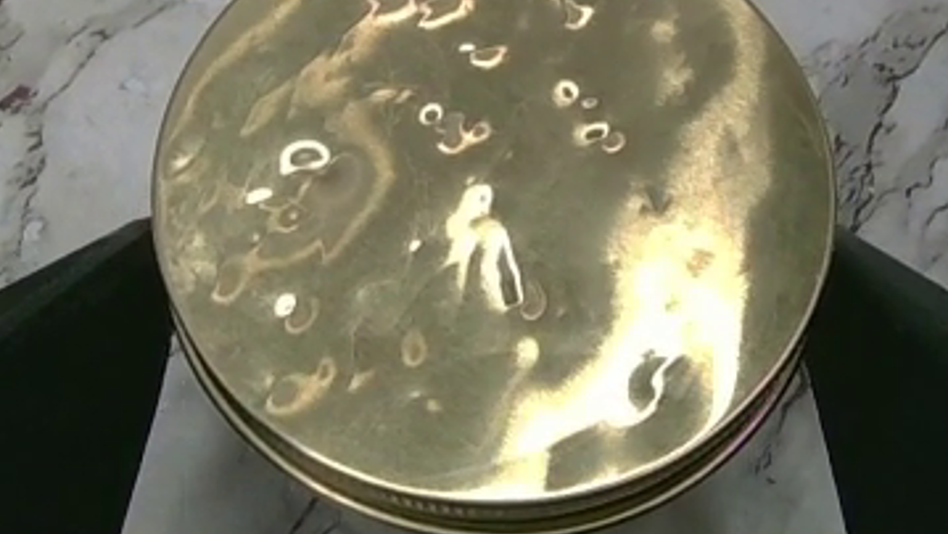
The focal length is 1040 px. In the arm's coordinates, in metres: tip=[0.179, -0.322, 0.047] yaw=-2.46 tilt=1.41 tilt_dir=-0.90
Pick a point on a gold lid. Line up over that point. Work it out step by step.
Gold lid: pixel (497, 170)
Going straight down, the gripper lands at: (484, 247)
Offset right in the picture ≈ 0.000 m
Offset up in the picture ≈ -0.003 m
Picture right, in the arm's axes = (cos(yaw), sin(yaw)) = (cos(-2.46), sin(-2.46)) = (-0.777, -0.630)
Picture up, in the arm's axes = (-sin(yaw), cos(yaw)) = (0.630, -0.777)
Move = offset right × picture right + offset up × picture up = 0.000 × (-0.777, -0.630) + (-0.003) × (0.630, -0.777) = (-0.002, 0.002) m
Goal = tip + move = (0.179, -0.322) + (-0.002, 0.002) = (0.177, -0.320) m
Length of the move = √((-0.002)² + 0.002²) = 0.003 m
Lined up before the move (within 0.02 m)? 0.003 < 0.02, so yes
